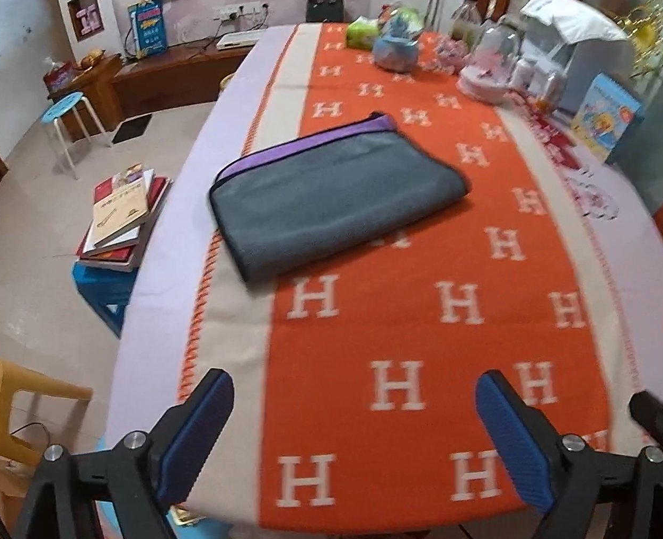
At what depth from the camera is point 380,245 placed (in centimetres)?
35.5

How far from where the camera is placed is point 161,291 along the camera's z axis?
1.054ft

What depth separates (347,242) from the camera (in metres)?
0.341

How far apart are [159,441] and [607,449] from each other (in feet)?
1.331

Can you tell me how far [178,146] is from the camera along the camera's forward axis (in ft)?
5.440

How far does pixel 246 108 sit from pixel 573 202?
57.5 centimetres

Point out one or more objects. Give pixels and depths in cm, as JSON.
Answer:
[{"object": "orange H-patterned tablecloth", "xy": [406, 308], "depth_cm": 31.4}, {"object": "grey towel", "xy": [337, 202], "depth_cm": 37.0}]

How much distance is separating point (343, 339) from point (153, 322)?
0.649ft

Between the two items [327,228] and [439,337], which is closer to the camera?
[439,337]

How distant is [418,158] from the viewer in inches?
16.31

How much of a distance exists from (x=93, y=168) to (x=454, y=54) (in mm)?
2061

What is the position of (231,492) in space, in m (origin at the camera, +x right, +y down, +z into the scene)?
(-0.088, 0.186, 0.219)

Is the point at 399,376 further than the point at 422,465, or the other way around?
the point at 399,376

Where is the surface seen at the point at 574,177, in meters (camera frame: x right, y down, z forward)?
(0.436, -0.174, 0.454)

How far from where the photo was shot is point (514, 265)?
0.344m

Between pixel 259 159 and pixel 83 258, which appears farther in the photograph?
pixel 83 258

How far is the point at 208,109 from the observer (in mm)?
1850

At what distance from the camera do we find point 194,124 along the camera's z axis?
1772 mm
